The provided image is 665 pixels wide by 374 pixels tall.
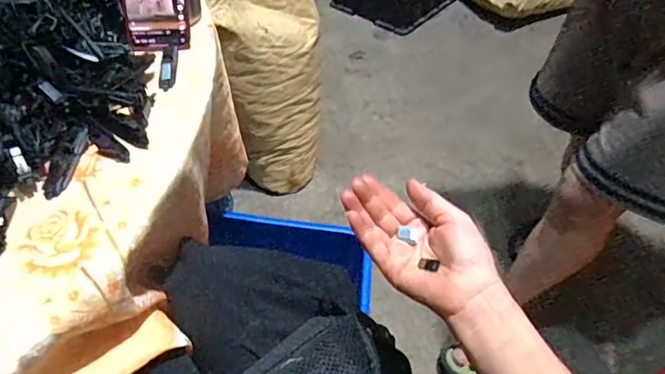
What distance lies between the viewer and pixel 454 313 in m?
0.406

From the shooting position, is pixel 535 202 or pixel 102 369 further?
pixel 535 202

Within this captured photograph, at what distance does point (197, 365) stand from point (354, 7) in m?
1.801

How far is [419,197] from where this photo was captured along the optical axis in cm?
45.2

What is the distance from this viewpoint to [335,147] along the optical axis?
5.163ft

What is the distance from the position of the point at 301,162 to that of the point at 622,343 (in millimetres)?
856

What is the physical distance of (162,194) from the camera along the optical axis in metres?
0.444

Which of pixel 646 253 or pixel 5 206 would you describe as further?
pixel 646 253

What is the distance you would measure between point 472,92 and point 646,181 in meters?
1.072

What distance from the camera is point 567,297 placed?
1263 mm

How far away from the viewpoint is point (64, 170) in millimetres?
438

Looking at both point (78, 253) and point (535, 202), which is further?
point (535, 202)

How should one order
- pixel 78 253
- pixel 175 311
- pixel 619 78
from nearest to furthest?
pixel 78 253 → pixel 175 311 → pixel 619 78

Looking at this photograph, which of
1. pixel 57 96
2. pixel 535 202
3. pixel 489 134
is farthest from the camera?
pixel 489 134

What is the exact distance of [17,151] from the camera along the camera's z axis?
41.2cm

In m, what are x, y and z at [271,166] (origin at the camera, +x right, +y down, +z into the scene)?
(-0.170, -0.057, 1.382)

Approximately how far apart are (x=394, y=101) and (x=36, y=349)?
1.518 metres

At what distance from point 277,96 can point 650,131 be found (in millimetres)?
743

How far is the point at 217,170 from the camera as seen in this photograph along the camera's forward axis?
3.010 ft

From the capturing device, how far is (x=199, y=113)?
0.515m

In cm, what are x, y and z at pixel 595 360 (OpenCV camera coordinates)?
(57.0, 37.7, 123.7)

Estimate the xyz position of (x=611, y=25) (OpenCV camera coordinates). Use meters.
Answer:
(0.409, -0.242, 0.797)

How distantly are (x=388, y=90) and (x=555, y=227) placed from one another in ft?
2.920
